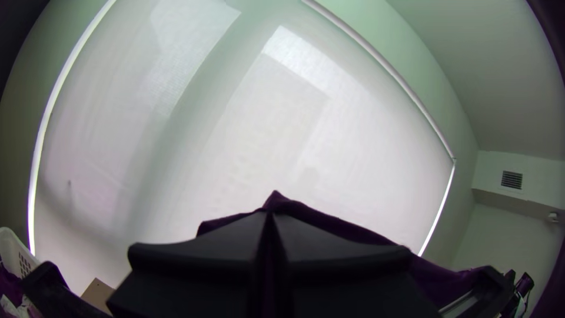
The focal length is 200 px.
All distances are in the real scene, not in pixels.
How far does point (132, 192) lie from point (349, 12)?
2.991 ft

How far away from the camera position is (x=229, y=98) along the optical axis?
0.49 meters

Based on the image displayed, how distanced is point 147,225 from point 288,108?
0.51m

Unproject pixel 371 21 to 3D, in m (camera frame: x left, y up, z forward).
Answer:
(-0.399, 0.546, 0.566)

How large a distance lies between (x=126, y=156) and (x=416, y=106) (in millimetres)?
1040

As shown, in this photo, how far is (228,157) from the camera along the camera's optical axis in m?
0.51

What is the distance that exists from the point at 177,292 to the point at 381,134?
72.3 cm

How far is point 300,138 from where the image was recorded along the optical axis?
549 mm

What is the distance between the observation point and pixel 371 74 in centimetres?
58.7

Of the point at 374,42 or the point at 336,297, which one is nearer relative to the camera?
the point at 336,297

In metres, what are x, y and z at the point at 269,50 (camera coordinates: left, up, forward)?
(-0.003, 0.311, 0.500)

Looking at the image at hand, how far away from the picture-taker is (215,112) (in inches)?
19.20

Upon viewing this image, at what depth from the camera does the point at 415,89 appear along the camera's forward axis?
65.2 cm

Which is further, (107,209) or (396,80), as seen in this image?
(396,80)

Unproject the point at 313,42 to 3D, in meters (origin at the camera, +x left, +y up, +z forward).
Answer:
(-0.137, 0.364, 0.527)

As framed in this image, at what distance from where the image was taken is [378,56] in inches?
23.19

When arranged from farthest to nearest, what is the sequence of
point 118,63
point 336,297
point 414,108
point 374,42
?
point 414,108
point 374,42
point 118,63
point 336,297

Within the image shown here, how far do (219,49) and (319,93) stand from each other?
306mm

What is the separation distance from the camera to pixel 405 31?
613 mm

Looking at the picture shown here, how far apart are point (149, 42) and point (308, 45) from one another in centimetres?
46.1

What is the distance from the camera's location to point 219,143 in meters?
0.50

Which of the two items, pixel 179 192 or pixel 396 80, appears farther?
pixel 396 80

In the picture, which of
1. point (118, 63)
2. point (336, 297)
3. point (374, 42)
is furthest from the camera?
point (374, 42)
